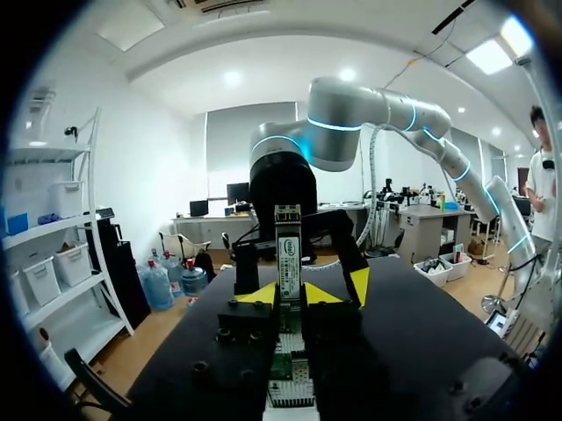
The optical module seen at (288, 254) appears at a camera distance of 0.10 m.
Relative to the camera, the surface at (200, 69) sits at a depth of 1.47 m.
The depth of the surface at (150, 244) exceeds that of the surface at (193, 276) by 0.50 m.
